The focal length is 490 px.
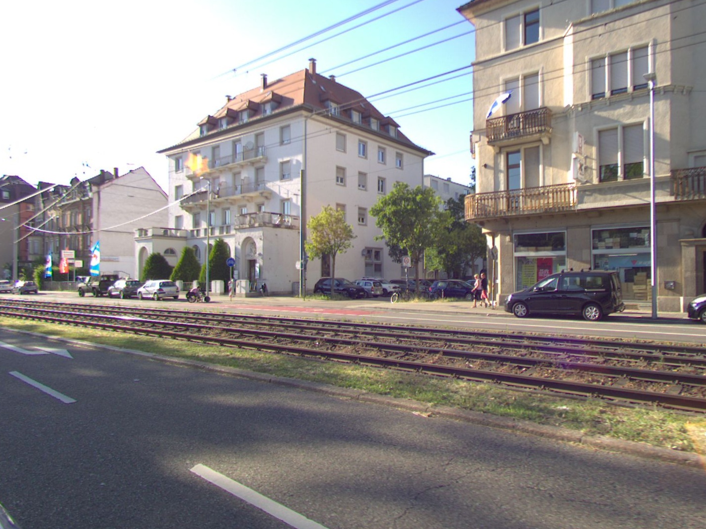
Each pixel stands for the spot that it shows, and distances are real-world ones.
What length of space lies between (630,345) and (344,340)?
5.97 meters

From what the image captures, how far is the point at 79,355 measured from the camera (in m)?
9.48

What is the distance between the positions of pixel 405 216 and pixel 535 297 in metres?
12.2

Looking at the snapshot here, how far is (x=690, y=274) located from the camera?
62.8 feet

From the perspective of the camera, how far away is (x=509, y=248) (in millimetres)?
24517

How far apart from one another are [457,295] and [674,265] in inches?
565

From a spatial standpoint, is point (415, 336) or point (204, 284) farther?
point (204, 284)

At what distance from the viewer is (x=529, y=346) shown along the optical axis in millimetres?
9583

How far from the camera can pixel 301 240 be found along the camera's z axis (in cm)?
3818

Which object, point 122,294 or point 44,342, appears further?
point 122,294

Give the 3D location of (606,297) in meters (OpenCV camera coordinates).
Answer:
(9.15, 1.16, 17.27)

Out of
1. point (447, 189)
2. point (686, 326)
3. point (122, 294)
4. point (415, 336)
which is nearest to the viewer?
point (415, 336)

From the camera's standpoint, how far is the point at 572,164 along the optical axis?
864 inches

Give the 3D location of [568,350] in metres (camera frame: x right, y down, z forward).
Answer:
(4.09, 1.59, 9.14)

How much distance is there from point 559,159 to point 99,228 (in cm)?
6856

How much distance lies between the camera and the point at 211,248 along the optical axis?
44.0m

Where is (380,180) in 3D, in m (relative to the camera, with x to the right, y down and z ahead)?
(3.01, -8.77, 52.61)

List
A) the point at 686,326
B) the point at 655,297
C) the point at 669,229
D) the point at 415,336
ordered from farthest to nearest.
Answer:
1. the point at 669,229
2. the point at 655,297
3. the point at 686,326
4. the point at 415,336

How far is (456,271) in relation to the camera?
62592 mm

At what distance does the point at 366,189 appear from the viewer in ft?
166

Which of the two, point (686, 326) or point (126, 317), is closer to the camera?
point (686, 326)

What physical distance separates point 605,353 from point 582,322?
866cm

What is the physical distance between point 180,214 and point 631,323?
50.7m
